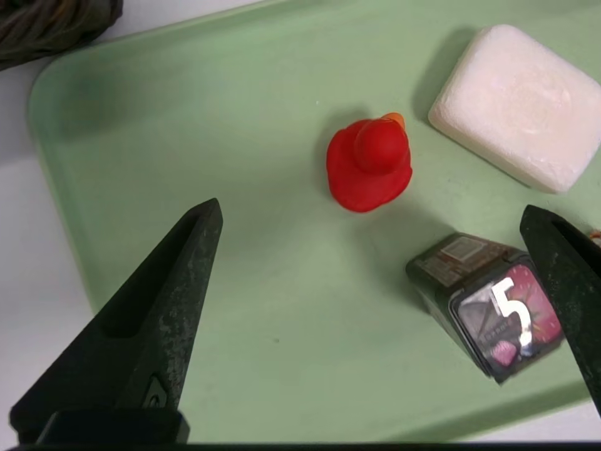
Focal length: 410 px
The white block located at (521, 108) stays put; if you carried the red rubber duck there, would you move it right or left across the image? right
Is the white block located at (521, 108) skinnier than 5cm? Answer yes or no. no
